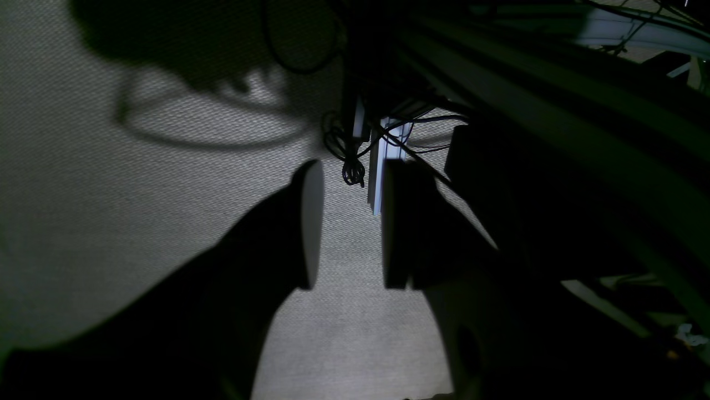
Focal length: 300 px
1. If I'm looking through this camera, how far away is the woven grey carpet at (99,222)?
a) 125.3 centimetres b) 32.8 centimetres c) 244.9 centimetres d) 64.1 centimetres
d
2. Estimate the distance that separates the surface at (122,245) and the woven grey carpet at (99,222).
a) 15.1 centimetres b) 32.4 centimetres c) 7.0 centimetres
c
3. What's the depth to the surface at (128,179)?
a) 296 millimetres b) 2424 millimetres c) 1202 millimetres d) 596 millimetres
d
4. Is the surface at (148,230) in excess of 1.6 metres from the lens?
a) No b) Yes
a
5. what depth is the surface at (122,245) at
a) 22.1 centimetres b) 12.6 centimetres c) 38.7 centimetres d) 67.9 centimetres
d
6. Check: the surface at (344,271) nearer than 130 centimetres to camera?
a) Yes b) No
a
